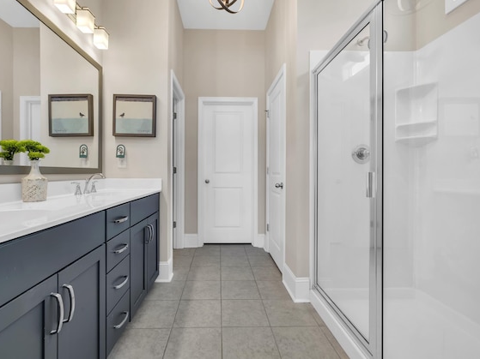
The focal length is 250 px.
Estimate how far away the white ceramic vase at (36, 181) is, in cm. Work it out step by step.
Edges: (34, 159), (34, 202)
Physical span ≈ 24.0 cm
Span in pixels = 202 - 159 = 43 px
Depth = focal length · physical span / span in pixels = 250 · 24.0 / 43 = 139.5 cm
